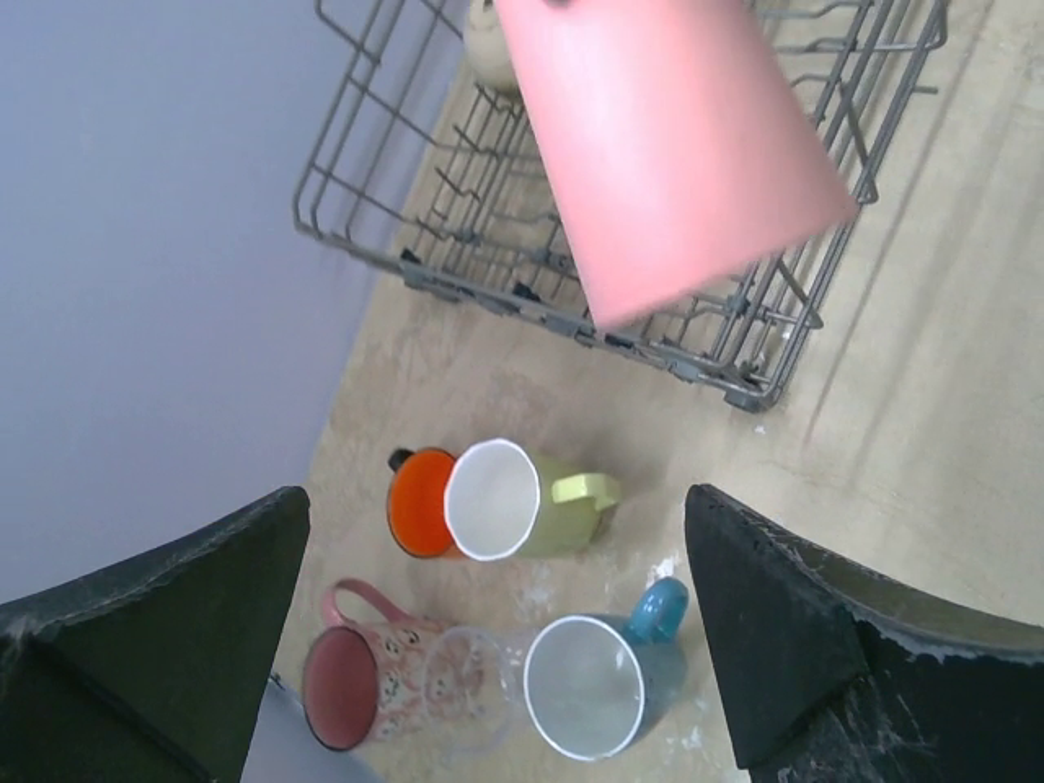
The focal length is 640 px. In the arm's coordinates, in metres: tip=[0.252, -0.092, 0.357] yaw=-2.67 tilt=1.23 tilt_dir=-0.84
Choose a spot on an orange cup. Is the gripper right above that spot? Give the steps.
Orange cup: at (421, 472)
Going straight down, the gripper lands at: (824, 565)
Gap right in the picture ≈ -0.288 m
Gap up in the picture ≈ 0.083 m
Picture right, in the arm's axes = (cos(yaw), sin(yaw)) = (cos(-2.67), sin(-2.67)) = (-0.891, -0.454)
Picture up, in the arm's axes = (-sin(yaw), cos(yaw)) = (0.454, -0.891)
Move = gap right × picture right + gap up × picture up = -0.288 × (-0.891, -0.454) + 0.083 × (0.454, -0.891) = (0.294, 0.057) m
New position = tip + move = (0.252, -0.092) + (0.294, 0.057) = (0.546, -0.035) m
Distance to move = √(0.294² + 0.057²) = 0.299 m
Lined up (within 0.02 m)? 0.299 ≥ 0.02, so no
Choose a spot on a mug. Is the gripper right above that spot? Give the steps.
Mug: at (604, 677)
Going straight down, the gripper lands at: (824, 565)
Gap right in the picture ≈ -0.156 m
Gap up in the picture ≈ -0.074 m
Picture right, in the arm's axes = (cos(yaw), sin(yaw)) = (cos(-2.67), sin(-2.67)) = (-0.891, -0.454)
Picture up, in the arm's axes = (-sin(yaw), cos(yaw)) = (0.454, -0.891)
Move = gap right × picture right + gap up × picture up = -0.156 × (-0.891, -0.454) + (-0.074) × (0.454, -0.891) = (0.105, 0.137) m
New position = tip + move = (0.252, -0.092) + (0.105, 0.137) = (0.357, 0.045) m
Distance to move = √(0.105² + 0.137²) = 0.173 m
Lined up (within 0.02 m)? 0.173 ≥ 0.02, so no
